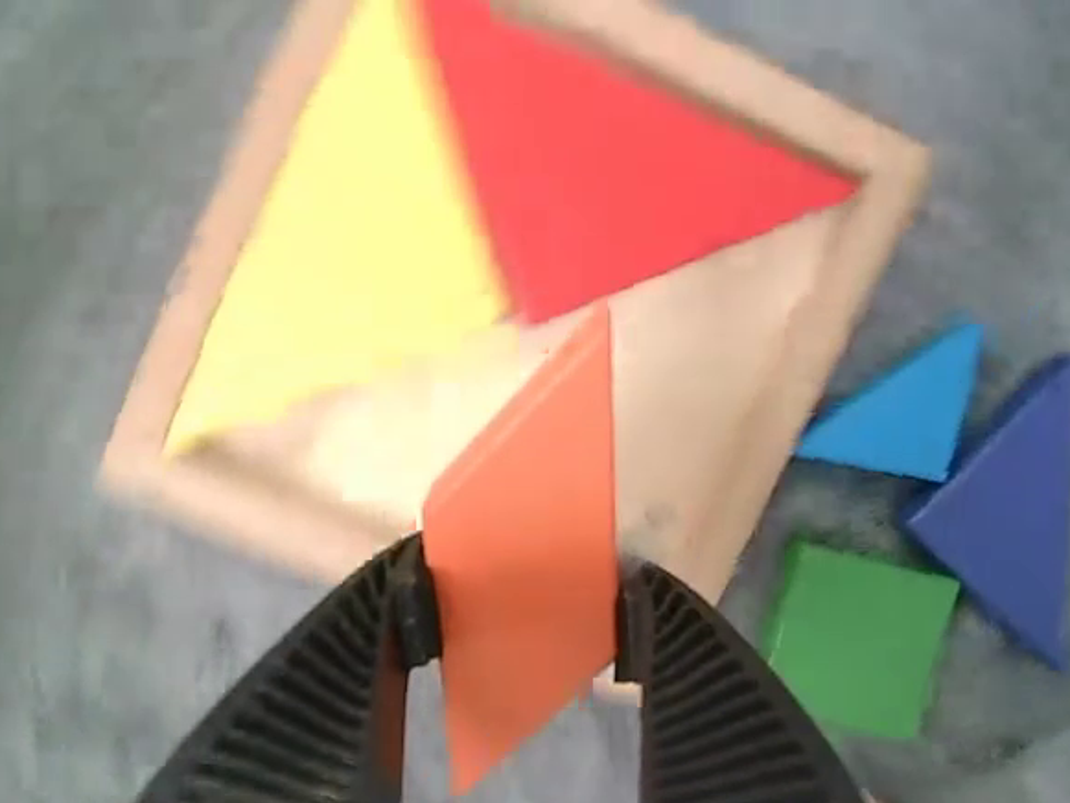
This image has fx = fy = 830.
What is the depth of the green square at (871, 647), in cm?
16.8
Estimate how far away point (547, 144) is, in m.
0.157
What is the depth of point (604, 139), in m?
0.157
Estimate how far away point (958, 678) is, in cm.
17.9
